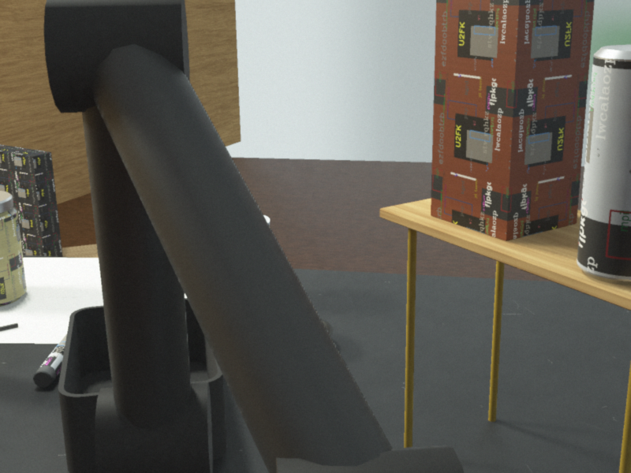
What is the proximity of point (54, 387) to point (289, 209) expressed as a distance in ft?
11.860

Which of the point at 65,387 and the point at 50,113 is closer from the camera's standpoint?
the point at 65,387

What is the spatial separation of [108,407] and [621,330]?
63.5 centimetres

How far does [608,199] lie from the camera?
19.19 inches

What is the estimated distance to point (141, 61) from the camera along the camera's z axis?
413mm

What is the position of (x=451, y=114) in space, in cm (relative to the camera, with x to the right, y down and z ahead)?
(9.6, -8.6, 60.5)

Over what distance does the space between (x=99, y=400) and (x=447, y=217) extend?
277 mm

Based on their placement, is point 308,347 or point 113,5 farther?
point 113,5

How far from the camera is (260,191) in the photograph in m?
4.812

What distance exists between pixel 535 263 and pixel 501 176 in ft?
0.227

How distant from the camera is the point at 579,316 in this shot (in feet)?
3.240

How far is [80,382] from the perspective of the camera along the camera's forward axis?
83.9cm

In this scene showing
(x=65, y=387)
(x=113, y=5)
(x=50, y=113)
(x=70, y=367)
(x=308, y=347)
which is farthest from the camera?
(x=50, y=113)

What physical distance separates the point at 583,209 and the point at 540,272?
0.166 feet

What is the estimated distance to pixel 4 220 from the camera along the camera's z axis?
1.018 m

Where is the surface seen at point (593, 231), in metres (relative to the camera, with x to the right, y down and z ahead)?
(0.163, -0.003, 0.500)

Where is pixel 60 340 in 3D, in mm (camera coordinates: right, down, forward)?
(-282, 115, 945)

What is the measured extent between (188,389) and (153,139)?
189 millimetres

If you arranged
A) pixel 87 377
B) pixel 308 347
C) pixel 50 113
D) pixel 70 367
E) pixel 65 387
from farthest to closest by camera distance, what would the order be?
1. pixel 50 113
2. pixel 87 377
3. pixel 70 367
4. pixel 65 387
5. pixel 308 347

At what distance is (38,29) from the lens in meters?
4.332

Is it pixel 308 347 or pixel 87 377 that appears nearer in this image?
pixel 308 347

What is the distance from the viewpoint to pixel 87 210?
14.662 feet

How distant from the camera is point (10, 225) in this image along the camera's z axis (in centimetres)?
102.9
